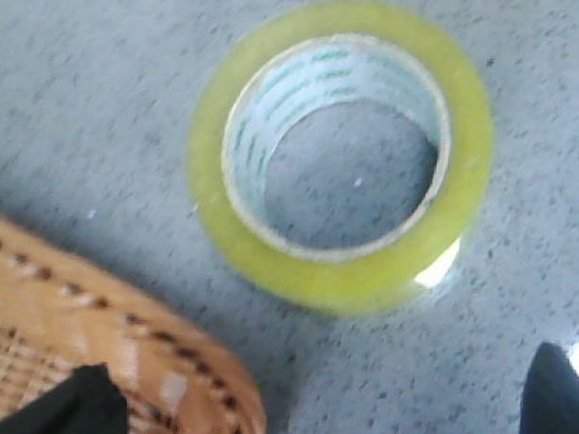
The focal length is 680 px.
1. What does the tape seen at [325, 55] measure across? I need it in cm.
10.9
